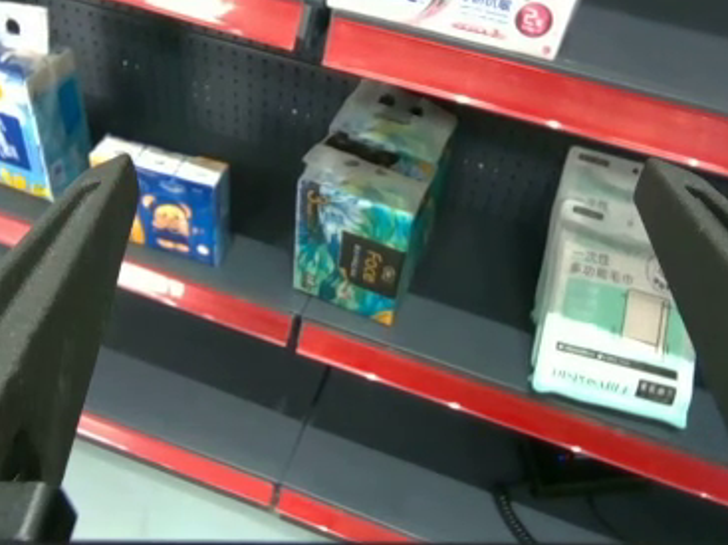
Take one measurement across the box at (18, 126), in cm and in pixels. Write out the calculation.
True size ≈ 18.8 cm
Opposite edges: (3, 47), (32, 193)
Apparent size = √((32 - 3)² + (193 - 47)²) = 149 px
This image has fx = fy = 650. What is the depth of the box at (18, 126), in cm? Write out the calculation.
Distance from the camera = focal length · true size / apparent size = 650 · 18.8 / 149 = 82.0 cm
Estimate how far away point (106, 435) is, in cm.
101.2
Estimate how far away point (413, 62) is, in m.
0.52
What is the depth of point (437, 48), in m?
0.51
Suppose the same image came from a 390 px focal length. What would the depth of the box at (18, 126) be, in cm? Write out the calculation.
Distance from the camera = focal length · true size / apparent size = 390 · 18.8 / 149 = 49.2 cm
